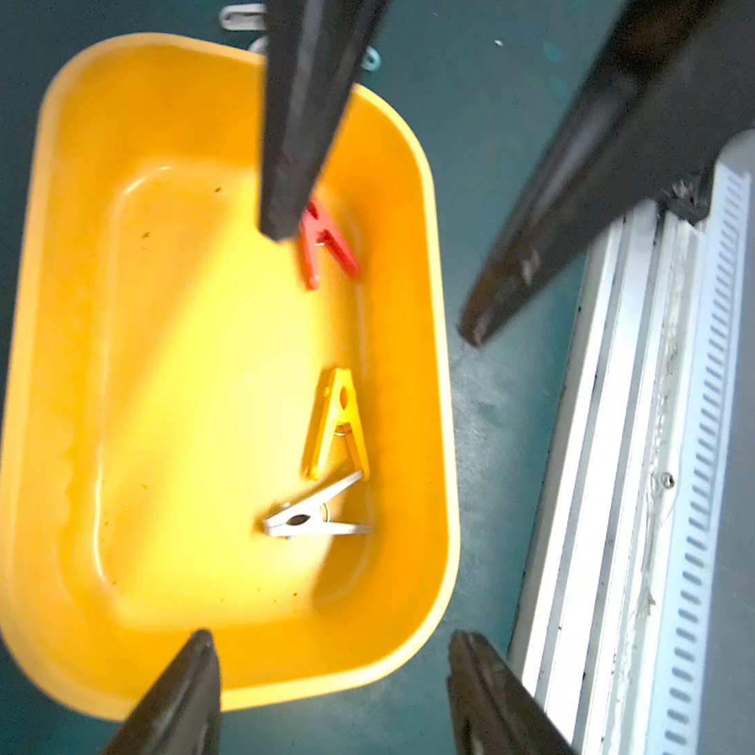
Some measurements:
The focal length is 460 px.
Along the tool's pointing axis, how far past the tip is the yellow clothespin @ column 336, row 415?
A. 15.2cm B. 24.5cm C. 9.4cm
A

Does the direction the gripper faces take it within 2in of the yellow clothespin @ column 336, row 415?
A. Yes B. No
A

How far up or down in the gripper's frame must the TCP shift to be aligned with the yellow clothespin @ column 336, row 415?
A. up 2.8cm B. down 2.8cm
B

